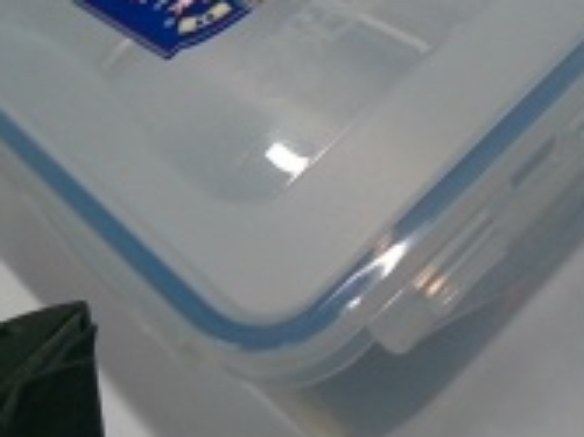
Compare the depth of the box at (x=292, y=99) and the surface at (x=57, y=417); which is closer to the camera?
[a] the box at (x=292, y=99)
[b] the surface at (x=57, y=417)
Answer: b
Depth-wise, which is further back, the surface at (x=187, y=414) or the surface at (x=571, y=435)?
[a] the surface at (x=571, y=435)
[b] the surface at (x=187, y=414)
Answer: b
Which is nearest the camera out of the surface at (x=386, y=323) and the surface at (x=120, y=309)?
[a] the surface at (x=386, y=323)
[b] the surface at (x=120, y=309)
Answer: a
